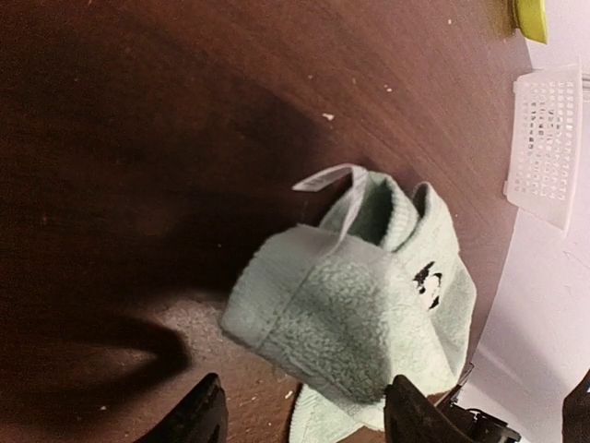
forward reach from the jaw tips to the towel @ (357, 300) = 0.010 m.
the white basket @ (539, 186) horizontal side vs hand = Right.
sideways alignment to the towel @ (357, 300) = Right 0.015 m.
forward distance from the gripper tips along the gripper's pointing direction to the white basket @ (539, 186) = 0.266 m.
